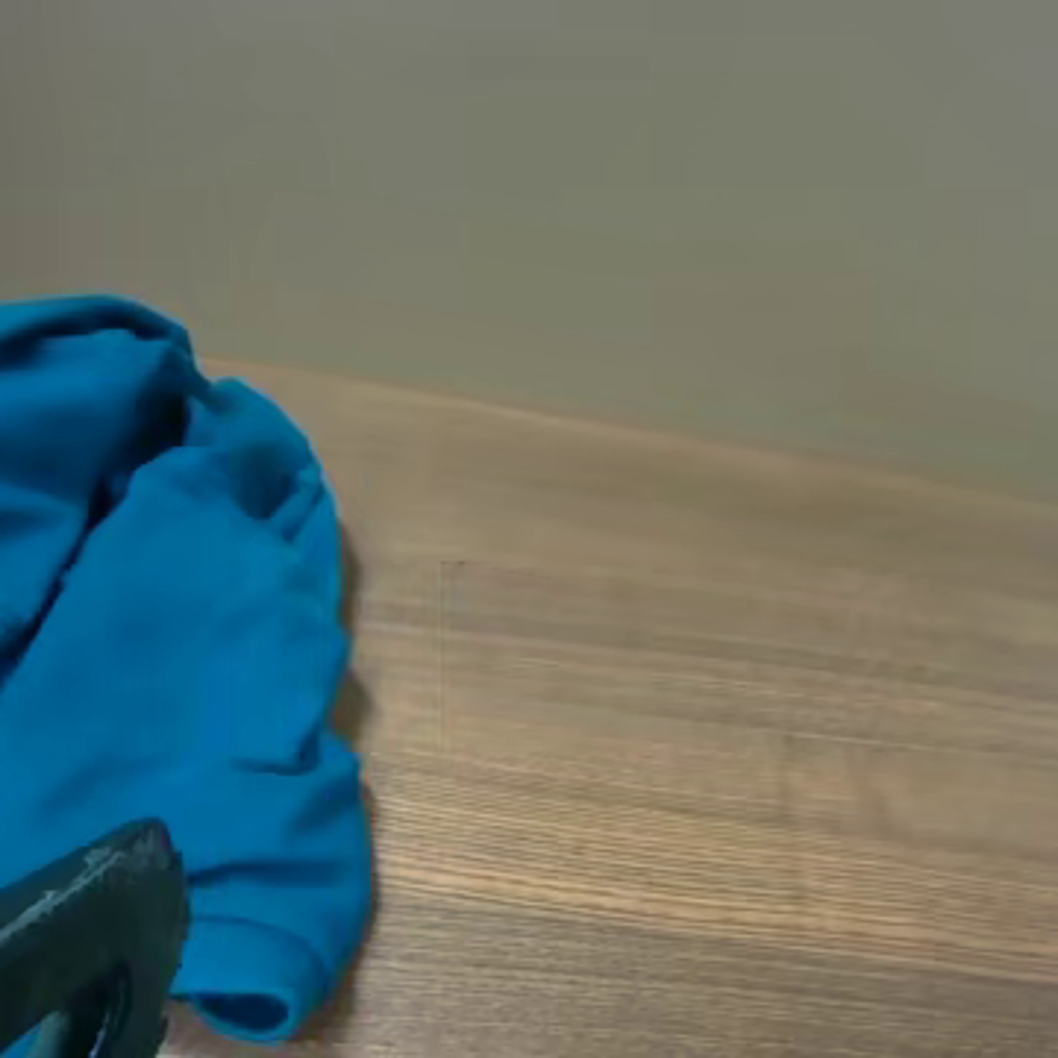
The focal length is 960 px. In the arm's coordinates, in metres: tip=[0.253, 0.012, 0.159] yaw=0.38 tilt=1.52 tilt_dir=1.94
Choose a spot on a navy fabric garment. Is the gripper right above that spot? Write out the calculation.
Navy fabric garment: pixel (27, 642)
Where the gripper would land: below the image
Gap right in the image ≈ -0.174 m
Gap up in the image ≈ 0.175 m
Image right, in the arm's axes = (cos(yaw), sin(yaw)) = (cos(0.38), sin(0.38)) = (0.929, 0.371)
Image up, in the arm's axes = (-sin(yaw), cos(yaw)) = (-0.371, 0.929)
Move = gap right × image right + gap up × image up = -0.174 × (0.929, 0.371) + 0.175 × (-0.371, 0.929) = (-0.227, 0.098) m
New position = tip + move = (0.253, 0.012) + (-0.227, 0.098) = (0.026, 0.110) m
Length of the move = √((-0.227)² + 0.098²) = 0.247 m
Lined up (within 0.02 m)? 0.247 ≥ 0.02, so no
